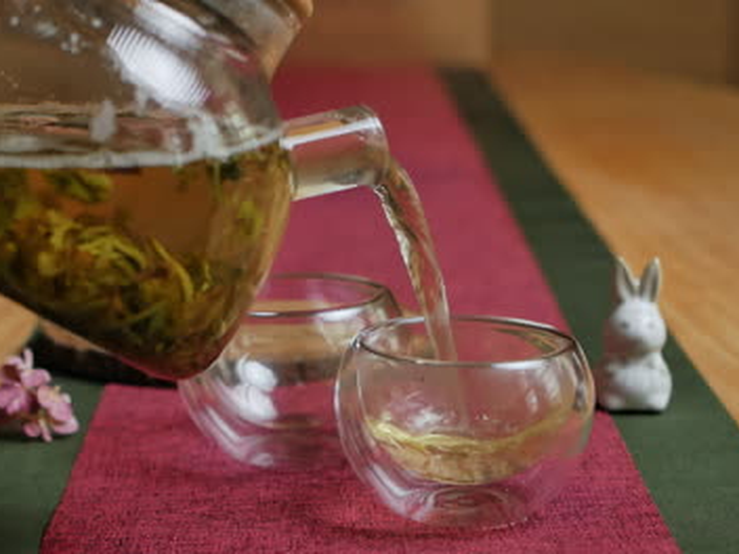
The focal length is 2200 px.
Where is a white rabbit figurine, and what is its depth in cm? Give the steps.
Location: (635, 347)
Opposite edges: (630, 410), (653, 259)
Apparent span = √((653 - 630)² + (410 - 259)²) = 153 px
Real span ≈ 5.3 cm
Distance = focal length · real span / apparent span = 2200 · 5.3 / 153 = 76.2 cm
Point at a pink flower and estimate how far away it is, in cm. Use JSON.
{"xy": [26, 401], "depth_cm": 73.3}
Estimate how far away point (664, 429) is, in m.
0.735
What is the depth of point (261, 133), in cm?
60.8
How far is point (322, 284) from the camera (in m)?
0.744
